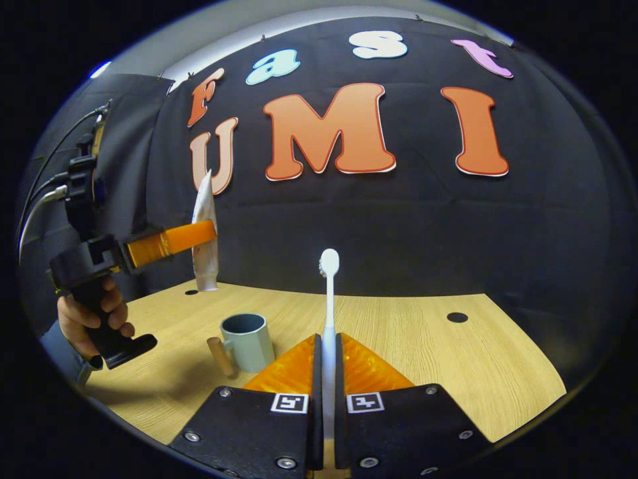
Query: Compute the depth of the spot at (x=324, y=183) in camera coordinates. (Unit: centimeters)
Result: 55.2 centimeters
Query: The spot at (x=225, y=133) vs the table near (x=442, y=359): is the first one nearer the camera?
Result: No
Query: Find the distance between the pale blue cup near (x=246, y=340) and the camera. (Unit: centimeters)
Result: 23.4 centimeters
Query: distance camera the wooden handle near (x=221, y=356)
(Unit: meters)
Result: 0.216 meters
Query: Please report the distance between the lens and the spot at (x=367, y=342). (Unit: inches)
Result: 13.1 inches
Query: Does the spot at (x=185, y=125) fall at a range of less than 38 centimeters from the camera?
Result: No
